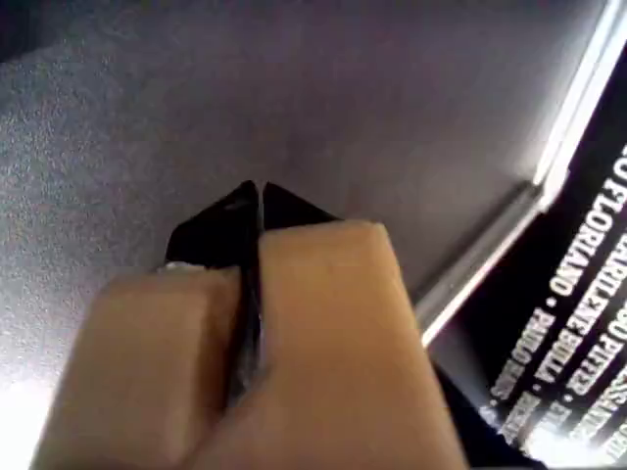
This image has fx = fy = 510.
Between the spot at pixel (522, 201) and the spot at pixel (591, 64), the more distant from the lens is the spot at pixel (522, 201).
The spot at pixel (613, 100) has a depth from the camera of 52 cm.
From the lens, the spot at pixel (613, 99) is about 52 cm away.
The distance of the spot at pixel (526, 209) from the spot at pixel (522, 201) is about 1 cm.
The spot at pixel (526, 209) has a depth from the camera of 52 cm.
